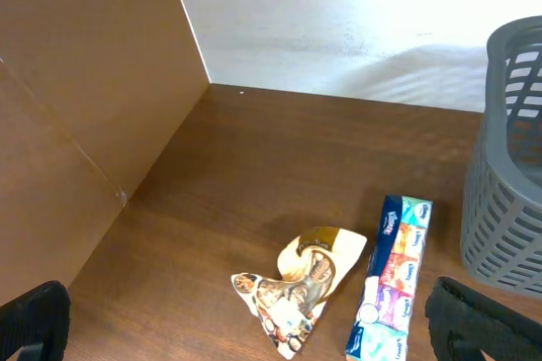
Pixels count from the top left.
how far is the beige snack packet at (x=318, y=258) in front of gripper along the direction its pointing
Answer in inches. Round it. Roughly 14in.
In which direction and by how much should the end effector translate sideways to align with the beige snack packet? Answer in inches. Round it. Should be 3in to the right.
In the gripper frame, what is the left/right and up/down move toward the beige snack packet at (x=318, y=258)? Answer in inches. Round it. Shift 3in to the right and 10in down.
